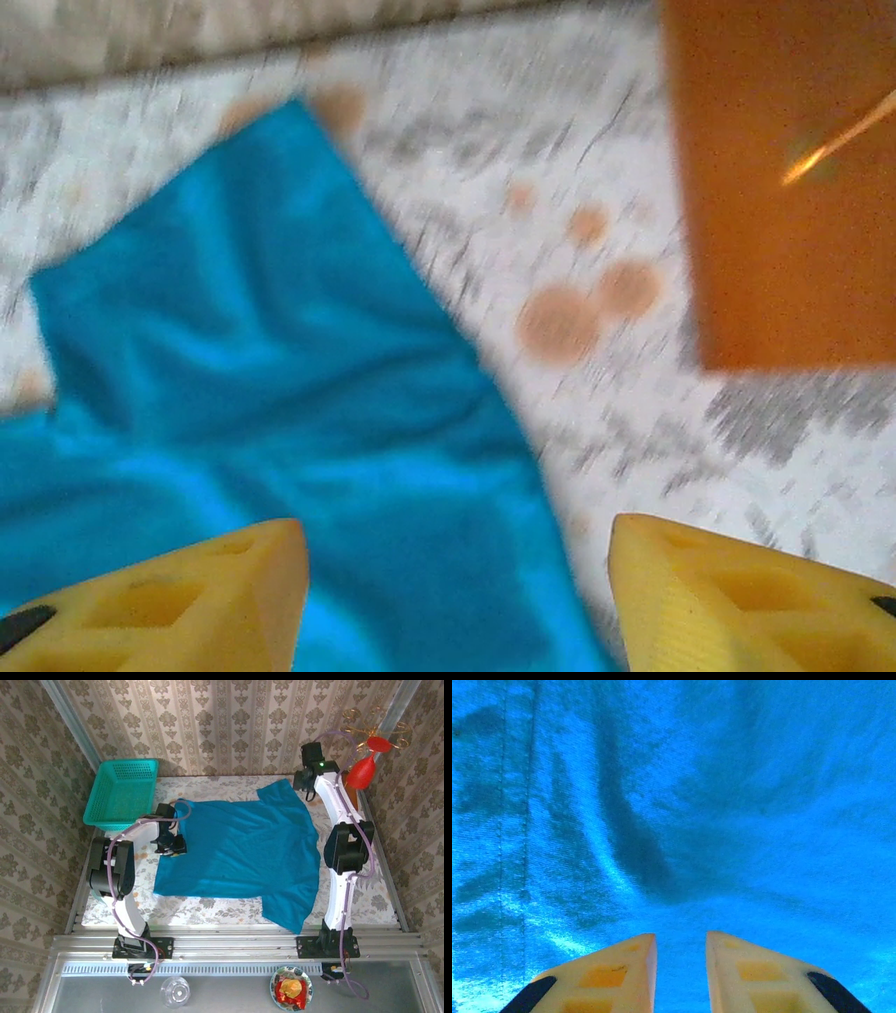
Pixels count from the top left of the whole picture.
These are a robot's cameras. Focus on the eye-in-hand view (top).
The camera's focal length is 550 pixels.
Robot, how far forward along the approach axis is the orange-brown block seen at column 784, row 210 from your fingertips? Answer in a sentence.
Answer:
The remaining forward travel before the fingers are even with the orange-brown block seen at column 784, row 210 is 194 mm.
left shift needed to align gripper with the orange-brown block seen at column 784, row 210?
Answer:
No.
